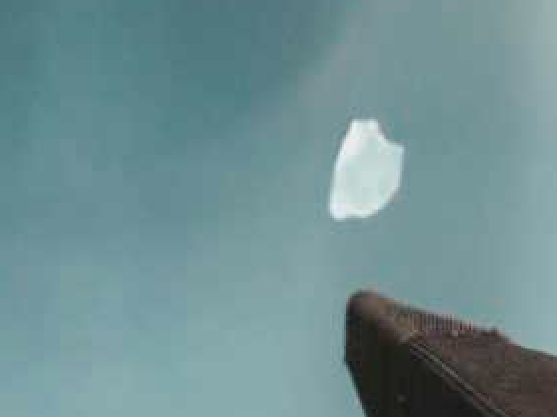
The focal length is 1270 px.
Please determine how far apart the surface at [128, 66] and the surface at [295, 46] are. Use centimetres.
around 3.1 centimetres
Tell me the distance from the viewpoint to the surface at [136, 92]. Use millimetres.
around 233 millimetres
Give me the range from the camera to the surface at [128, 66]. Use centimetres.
around 23.4 centimetres
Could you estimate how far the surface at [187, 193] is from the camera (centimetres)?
around 23.2 centimetres
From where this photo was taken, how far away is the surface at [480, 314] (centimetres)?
around 23.3 centimetres
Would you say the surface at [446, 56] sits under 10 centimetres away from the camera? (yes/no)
no
